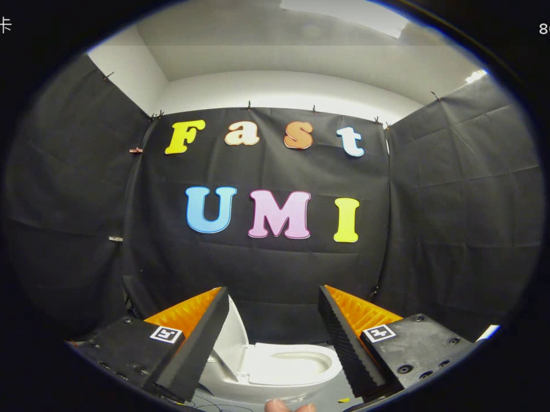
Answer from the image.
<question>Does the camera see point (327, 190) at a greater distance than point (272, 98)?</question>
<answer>No.</answer>
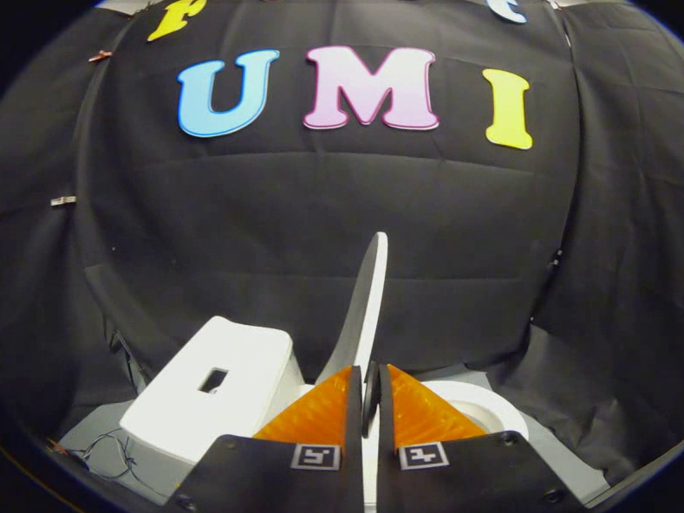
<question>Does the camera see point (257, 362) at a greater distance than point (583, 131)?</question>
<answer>No.</answer>
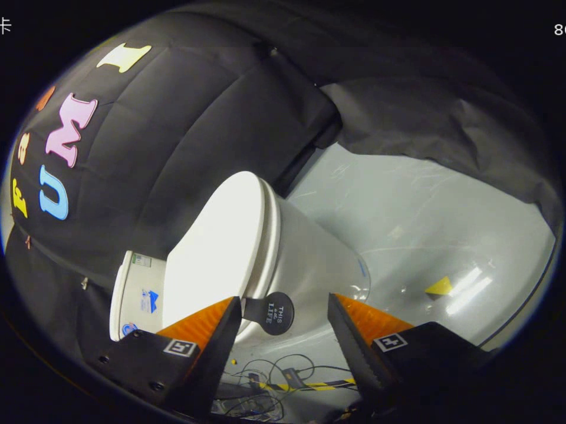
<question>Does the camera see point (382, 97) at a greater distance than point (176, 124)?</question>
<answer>No.</answer>
